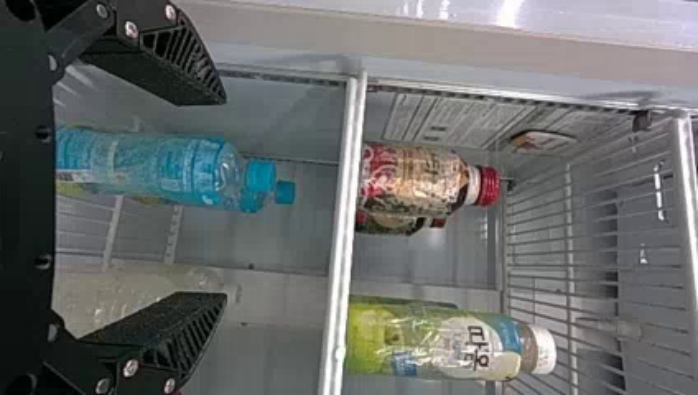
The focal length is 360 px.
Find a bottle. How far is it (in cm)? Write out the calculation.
Location: (188, 170)
Edge pixels: (171, 202), (179, 137)
Size in pixels = √((179 - 171)² + (202 - 137)²) = 65 px
Physical size ≈ 6.2 cm
Depth = focal length × physical size / size in pixels = 360 × 6.2 / 65 = 34.3 cm
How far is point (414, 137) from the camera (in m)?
0.461
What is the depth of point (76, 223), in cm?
37.1
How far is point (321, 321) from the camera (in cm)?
58.0
